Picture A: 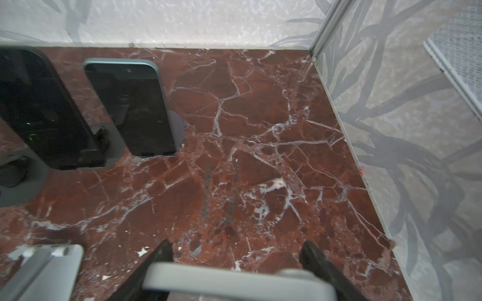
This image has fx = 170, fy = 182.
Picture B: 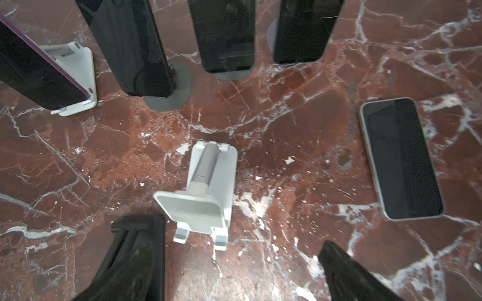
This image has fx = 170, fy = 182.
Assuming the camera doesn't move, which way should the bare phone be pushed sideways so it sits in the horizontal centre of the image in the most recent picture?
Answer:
Left
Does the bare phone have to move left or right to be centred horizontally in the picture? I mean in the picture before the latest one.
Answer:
Right
